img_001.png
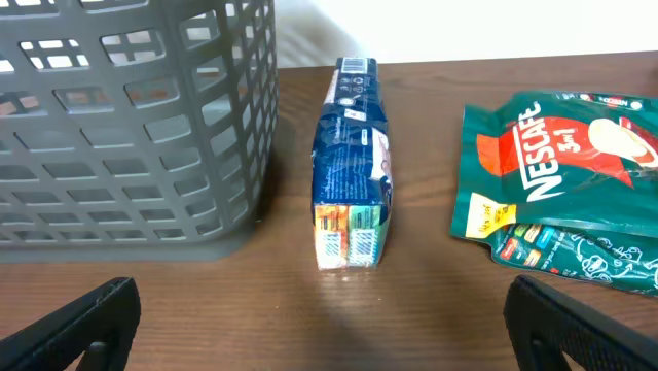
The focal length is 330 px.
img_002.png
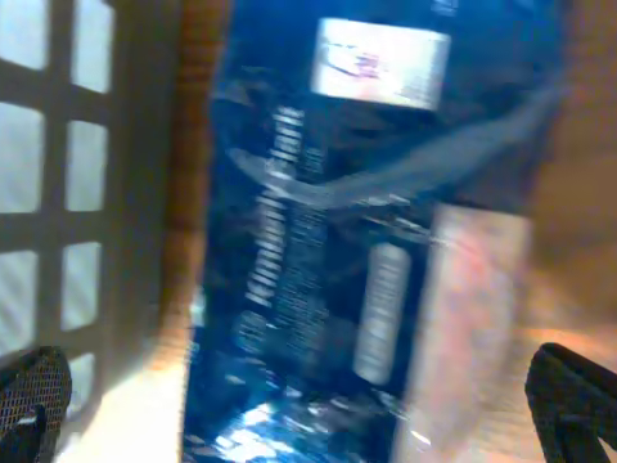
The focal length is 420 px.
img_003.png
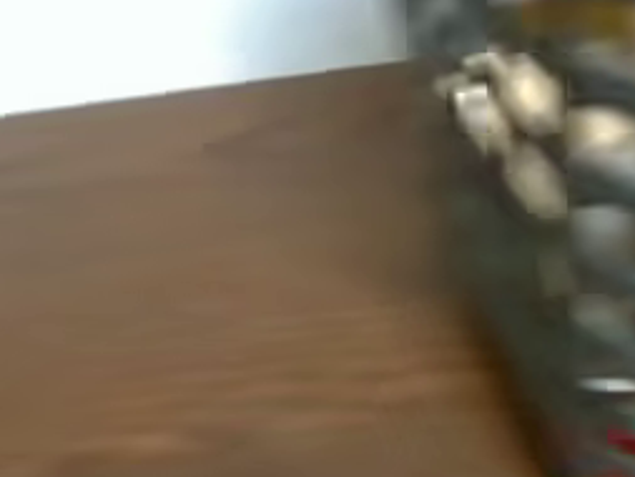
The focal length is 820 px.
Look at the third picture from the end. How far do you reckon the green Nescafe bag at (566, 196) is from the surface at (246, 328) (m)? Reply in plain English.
A straight line from the green Nescafe bag at (566, 196) to the surface at (246, 328) would be 0.253 metres long.
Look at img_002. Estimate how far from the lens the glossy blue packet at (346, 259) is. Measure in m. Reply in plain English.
The depth of the glossy blue packet at (346, 259) is 0.080 metres.
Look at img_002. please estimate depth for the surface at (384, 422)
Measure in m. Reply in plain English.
In camera coordinates, the surface at (384, 422) has a depth of 0.079 metres.
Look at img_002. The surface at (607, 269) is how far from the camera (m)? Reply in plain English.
The distance from the camera to the surface at (607, 269) comes out to 0.123 metres.
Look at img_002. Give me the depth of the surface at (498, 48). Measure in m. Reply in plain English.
The surface at (498, 48) is at a depth of 0.077 metres.
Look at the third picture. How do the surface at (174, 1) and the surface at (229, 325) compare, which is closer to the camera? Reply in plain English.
In the depth comparison of the surface at (174, 1) and the surface at (229, 325), the closer one is the surface at (229, 325).
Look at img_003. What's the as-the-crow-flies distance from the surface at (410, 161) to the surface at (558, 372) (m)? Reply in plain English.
The distance from the surface at (410, 161) to the surface at (558, 372) is 0.269 metres.
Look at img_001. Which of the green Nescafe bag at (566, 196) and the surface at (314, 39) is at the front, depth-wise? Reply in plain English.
Looking at the green Nescafe bag at (566, 196) and the surface at (314, 39), the camera sits closer to the green Nescafe bag at (566, 196).
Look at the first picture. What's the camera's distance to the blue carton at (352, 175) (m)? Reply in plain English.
Seen from the camera, the blue carton at (352, 175) lies at a depth of 0.250 metres.
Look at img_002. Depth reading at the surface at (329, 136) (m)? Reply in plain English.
From the look of it, the surface at (329, 136) is 0.082 metres from the camera.
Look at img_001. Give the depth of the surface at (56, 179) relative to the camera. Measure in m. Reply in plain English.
From the lens, the surface at (56, 179) is about 0.204 metres away.
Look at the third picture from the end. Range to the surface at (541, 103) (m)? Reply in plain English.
The distance from the camera to the surface at (541, 103) is 0.328 metres.
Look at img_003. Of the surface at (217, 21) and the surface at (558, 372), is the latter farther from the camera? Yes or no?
No
